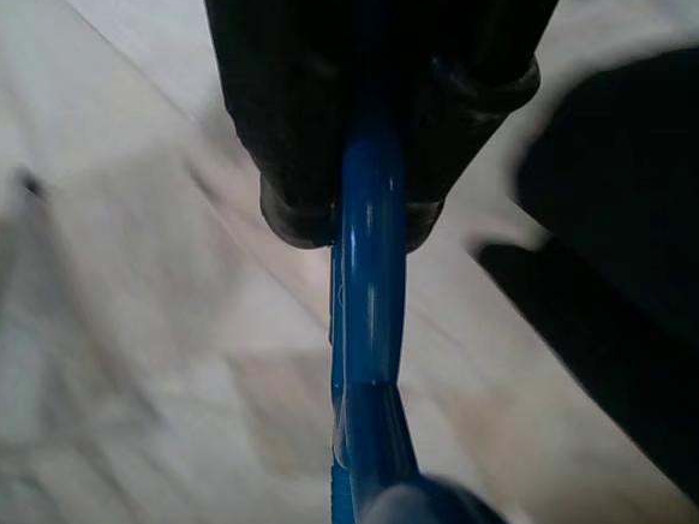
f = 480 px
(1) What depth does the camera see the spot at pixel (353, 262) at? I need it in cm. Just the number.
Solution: 6.5
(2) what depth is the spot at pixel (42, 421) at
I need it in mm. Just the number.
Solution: 816
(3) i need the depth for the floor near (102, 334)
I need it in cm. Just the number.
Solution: 77.8
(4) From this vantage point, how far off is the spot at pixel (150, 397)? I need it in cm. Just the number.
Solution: 81.4
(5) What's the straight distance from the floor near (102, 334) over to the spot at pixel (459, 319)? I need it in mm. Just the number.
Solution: 582
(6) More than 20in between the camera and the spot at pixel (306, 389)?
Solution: Yes.
